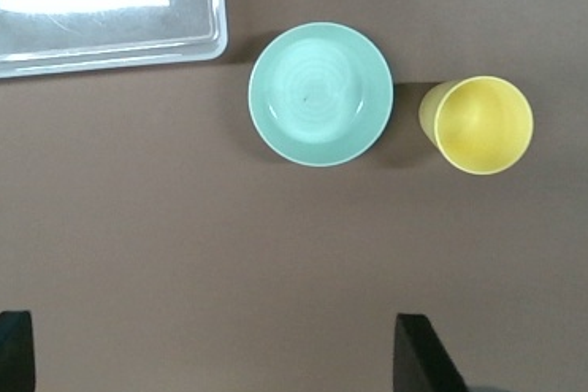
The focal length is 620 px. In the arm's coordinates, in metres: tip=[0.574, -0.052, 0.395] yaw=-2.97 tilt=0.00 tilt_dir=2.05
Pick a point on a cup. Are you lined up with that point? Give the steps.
Cup: pixel (482, 124)
Going straight down, the gripper lands at: (241, 147)
Gap right in the picture ≈ 0.209 m
Gap up in the picture ≈ 0.020 m
Picture right, in the arm's axes = (cos(yaw), sin(yaw)) = (cos(-2.97), sin(-2.97)) = (-0.985, -0.171)
Picture up, in the arm's axes = (-sin(yaw), cos(yaw)) = (0.171, -0.985)
Move = gap right × picture right + gap up × picture up = 0.209 × (-0.985, -0.171) + 0.020 × (0.171, -0.985) = (-0.202, -0.055) m
New position = tip + move = (0.574, -0.052) + (-0.202, -0.055) = (0.372, -0.107) m
Distance to move = √((-0.202)² + (-0.055)²) = 0.209 m
Lined up (within 0.02 m)? 0.209 ≥ 0.02, so no
